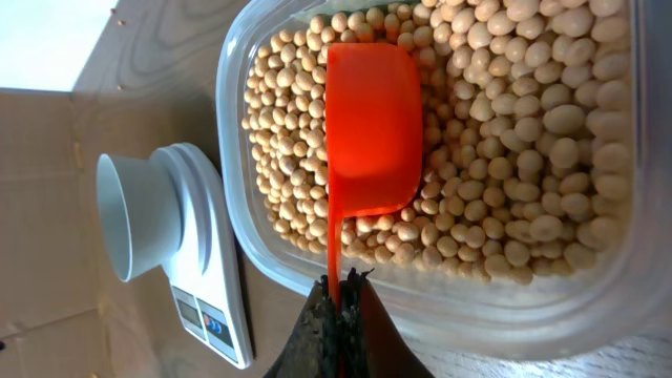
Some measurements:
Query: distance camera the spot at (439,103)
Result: ~11 centimeters
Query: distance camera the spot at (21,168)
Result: ~86 centimeters
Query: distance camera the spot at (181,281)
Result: ~38 centimeters
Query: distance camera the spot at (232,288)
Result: ~31 centimeters
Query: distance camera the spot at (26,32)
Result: ~57 centimeters
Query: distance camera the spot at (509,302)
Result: ~9 centimeters
